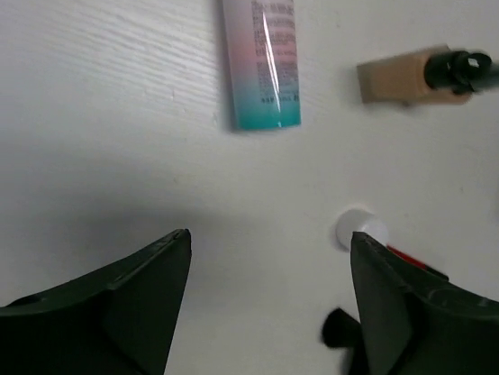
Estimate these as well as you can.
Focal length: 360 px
Would the NumPy slice img[:, :img.shape[1] // 2] include the tan bottle at <393, 78>?
A) no
B) yes
A)
If the wrist turned the camera toward the white cylinder at <357, 220>, would it be turning right or left?
A) right
B) left
A)
